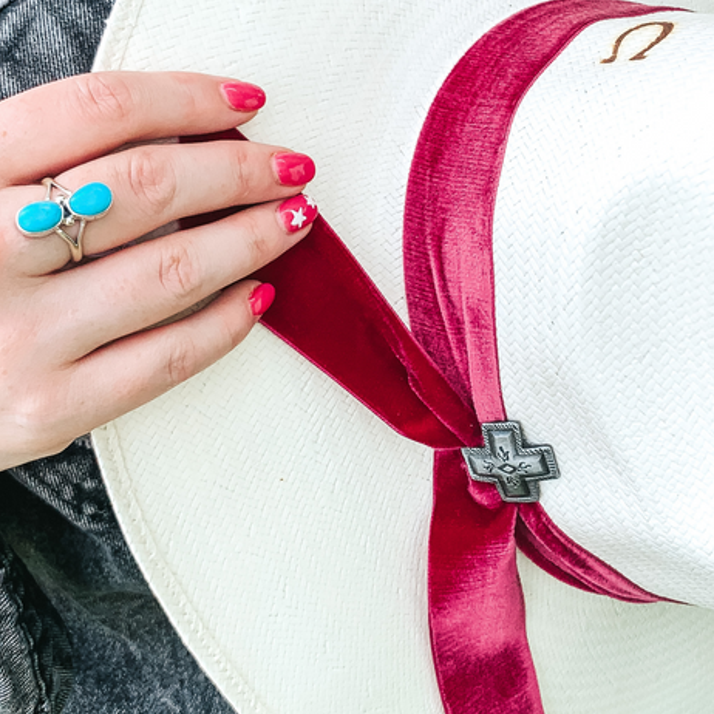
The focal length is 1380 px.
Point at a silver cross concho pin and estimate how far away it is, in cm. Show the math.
Location: (512, 462)
Opposite edges: (462, 448), (546, 481)
Size in the image = √((546 - 462)² + (481 - 448)²) = 90 px
Real size ≈ 2.8 cm
Depth = focal length · real size / size in the image = 1380 · 2.8 / 90 = 42.9 cm
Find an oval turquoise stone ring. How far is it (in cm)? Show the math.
Location: (65, 212)
Opposite edges: (17, 227), (113, 195)
Size in the image = √((113 - 17)² + (227 - 195)²) = 101 px
Real size ≈ 2.7 cm
Depth = focal length · real size / size in the image = 1380 · 2.7 / 101 = 36.9 cm
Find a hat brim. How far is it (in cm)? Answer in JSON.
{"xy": [350, 87], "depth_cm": 43.2}
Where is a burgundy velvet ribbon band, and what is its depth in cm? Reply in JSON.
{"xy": [459, 387], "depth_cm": 44.5}
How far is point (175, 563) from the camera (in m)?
0.414
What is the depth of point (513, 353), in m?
0.417
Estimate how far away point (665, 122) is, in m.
0.380
